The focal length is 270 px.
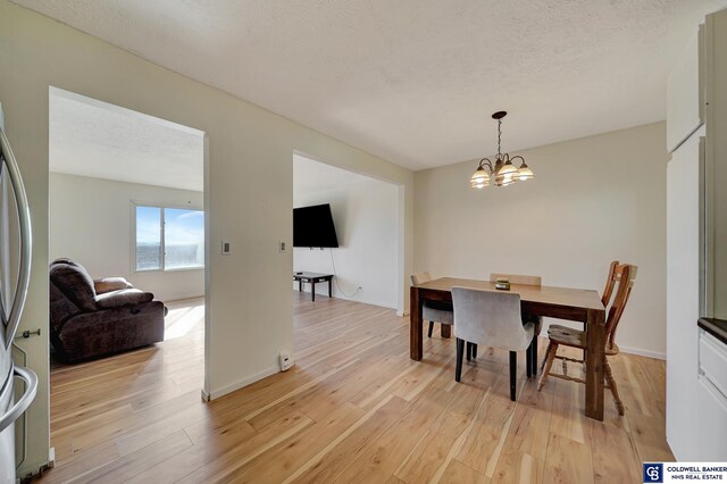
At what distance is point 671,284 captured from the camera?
5.16 feet

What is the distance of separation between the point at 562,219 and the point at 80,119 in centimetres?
531

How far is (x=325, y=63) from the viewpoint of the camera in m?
1.81

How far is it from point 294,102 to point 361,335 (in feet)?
9.04

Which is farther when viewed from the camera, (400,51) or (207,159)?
(207,159)

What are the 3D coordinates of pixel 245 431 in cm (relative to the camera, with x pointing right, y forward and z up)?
(-76, 174, -123)

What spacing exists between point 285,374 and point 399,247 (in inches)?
107

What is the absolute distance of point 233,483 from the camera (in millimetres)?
1356

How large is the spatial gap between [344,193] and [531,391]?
15.0 feet

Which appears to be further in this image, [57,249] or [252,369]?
[57,249]

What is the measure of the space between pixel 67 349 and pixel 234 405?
2056 mm

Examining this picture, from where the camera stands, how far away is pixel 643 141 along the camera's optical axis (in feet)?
9.32

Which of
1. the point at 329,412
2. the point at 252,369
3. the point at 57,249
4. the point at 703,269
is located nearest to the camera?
the point at 703,269

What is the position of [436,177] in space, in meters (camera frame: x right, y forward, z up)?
(1.20, 4.41, 1.05)

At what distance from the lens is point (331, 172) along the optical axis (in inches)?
176

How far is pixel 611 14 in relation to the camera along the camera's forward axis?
1427 millimetres

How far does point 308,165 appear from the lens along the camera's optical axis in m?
4.09

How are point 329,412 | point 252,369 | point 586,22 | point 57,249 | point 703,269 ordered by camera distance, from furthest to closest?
point 57,249
point 252,369
point 329,412
point 586,22
point 703,269

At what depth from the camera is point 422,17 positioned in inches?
56.7

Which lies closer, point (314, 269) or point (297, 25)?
point (297, 25)

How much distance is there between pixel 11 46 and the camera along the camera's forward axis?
1344 mm

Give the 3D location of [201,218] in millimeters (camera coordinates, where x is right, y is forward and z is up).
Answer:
(-3703, 6137, 533)

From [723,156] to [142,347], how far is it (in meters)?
4.90
